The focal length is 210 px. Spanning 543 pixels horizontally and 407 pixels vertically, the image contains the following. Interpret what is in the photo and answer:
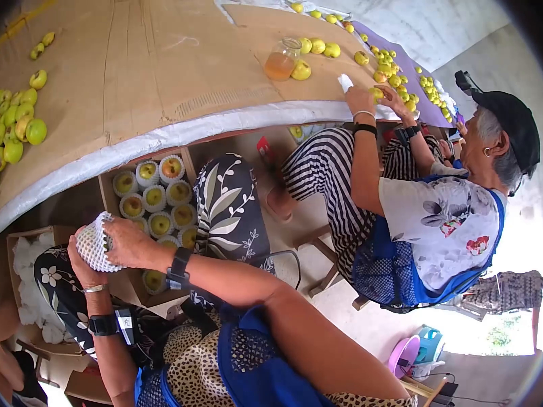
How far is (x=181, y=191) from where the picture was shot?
22.35 inches

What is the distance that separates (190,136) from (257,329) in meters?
0.359

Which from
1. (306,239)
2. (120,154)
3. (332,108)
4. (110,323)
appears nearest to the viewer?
(110,323)

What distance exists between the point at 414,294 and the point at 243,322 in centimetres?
43.5

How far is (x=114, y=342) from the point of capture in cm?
21.0

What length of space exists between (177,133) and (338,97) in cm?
47.2

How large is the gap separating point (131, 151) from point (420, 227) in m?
0.581

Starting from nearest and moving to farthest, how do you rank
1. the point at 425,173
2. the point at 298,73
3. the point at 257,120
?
the point at 257,120 → the point at 298,73 → the point at 425,173

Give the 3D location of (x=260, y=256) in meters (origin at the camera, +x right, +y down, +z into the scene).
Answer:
(-0.019, 0.091, 0.349)

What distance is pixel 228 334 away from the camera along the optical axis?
0.232 meters

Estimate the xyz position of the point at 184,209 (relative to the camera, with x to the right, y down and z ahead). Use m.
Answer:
(-0.256, 0.017, 0.575)

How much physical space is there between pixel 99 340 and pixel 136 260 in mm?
168

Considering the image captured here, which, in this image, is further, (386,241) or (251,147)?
(251,147)

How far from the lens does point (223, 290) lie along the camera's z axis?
0.292 m

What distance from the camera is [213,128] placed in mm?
387

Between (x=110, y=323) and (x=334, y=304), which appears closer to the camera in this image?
(x=110, y=323)

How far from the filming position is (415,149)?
0.576 m

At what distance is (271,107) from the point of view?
44.3cm

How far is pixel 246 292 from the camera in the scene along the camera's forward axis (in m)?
0.293

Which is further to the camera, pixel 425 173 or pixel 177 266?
pixel 425 173

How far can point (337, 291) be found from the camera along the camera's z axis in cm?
90.3

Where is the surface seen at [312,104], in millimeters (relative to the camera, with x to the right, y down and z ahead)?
(113, -265, 509)

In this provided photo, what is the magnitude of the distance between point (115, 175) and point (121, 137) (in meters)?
0.282
